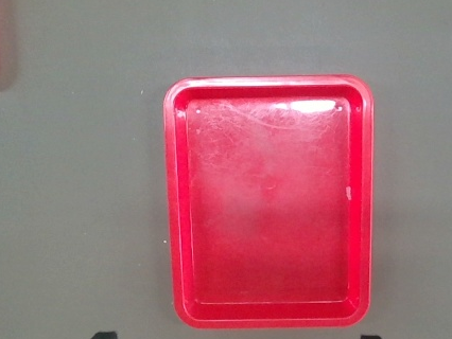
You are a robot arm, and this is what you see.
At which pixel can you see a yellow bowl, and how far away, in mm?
No yellow bowl visible.
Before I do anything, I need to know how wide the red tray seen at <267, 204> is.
266 mm.
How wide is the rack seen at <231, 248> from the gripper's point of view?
No rack in view.
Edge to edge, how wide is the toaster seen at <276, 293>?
Not in view.
